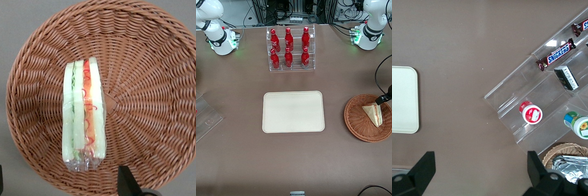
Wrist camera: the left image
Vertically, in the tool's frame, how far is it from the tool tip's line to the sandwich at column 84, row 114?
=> Around 3.0 cm up, I think.
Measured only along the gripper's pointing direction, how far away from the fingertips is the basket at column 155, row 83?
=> 15.8 cm ahead.
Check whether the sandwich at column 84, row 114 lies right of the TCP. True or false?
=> true
